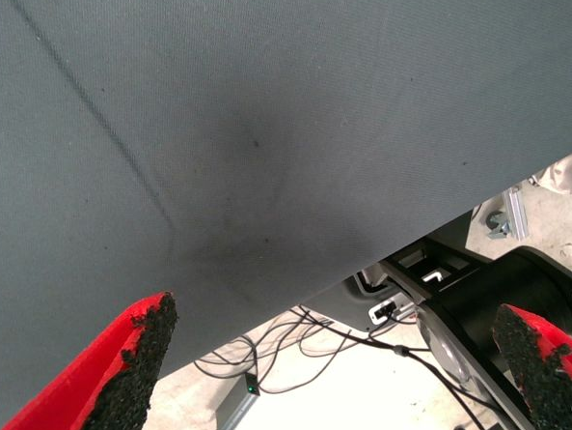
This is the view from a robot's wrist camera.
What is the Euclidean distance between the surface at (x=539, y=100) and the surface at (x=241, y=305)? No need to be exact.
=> 0.18 meters
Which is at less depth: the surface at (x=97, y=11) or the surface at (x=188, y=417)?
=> the surface at (x=97, y=11)
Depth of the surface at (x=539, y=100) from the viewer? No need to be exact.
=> 0.18 meters
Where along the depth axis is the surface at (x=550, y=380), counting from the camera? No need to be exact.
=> 0.07 meters
